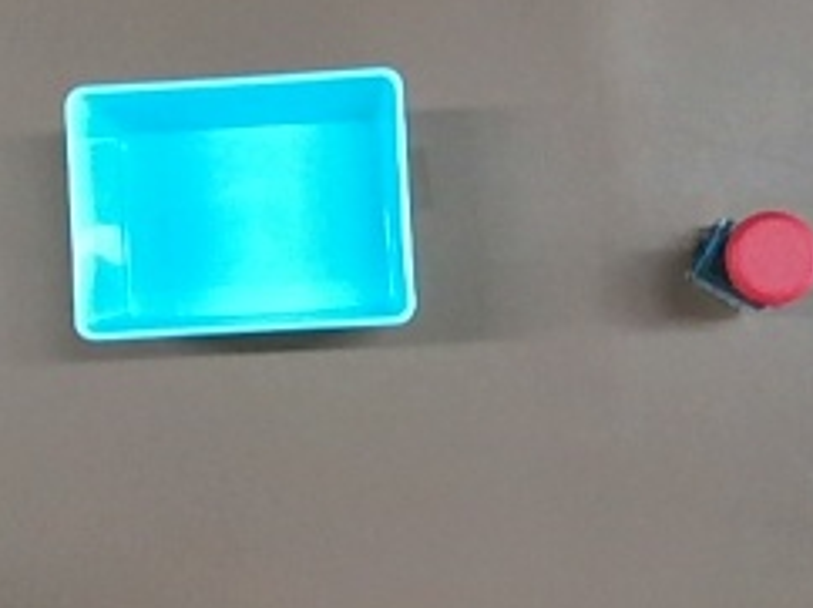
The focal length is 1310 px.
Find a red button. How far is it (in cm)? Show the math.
Location: (774, 253)
Edges: (774, 213), (774, 307)
Span in pixels = 307 - 213 = 94 px
Real span: about 3.8 cm
Depth = focal length * real span / span in pixels = 1310 * 3.8 / 94 = 53.0 cm
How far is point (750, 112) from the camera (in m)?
0.612
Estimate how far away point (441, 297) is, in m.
0.615
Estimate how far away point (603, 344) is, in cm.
61.1
